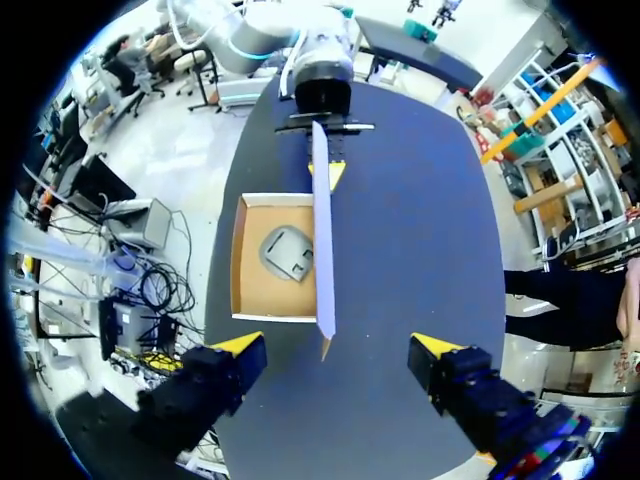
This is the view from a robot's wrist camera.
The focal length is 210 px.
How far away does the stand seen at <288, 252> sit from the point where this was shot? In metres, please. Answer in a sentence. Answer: The distance between the lens and the stand seen at <288, 252> is 0.331 metres.
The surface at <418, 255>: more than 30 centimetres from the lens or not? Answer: Yes.
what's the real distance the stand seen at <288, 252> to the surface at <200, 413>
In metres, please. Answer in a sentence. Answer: The stand seen at <288, 252> and the surface at <200, 413> are 0.298 metres apart.
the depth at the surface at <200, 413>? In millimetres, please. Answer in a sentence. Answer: Seen from the camera, the surface at <200, 413> lies at a depth of 40 millimetres.
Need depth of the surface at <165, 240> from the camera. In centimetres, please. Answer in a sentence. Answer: From the viewpoint of this photo, the surface at <165, 240> is 87.0 centimetres away.
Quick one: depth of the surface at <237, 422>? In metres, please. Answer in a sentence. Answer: The surface at <237, 422> is at a depth of 0.261 metres.
